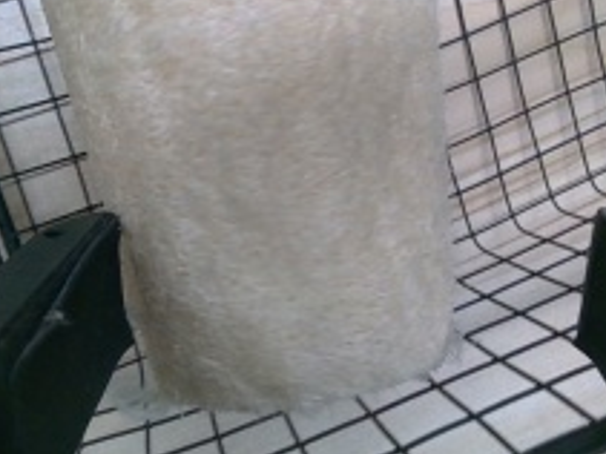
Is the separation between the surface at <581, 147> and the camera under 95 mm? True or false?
False.
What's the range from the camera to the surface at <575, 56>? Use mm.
173 mm.
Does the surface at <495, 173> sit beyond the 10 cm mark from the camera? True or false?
True.
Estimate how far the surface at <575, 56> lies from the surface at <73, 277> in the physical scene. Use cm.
15 cm.
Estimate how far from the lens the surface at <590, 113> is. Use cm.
18 cm.
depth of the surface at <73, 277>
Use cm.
8 cm.
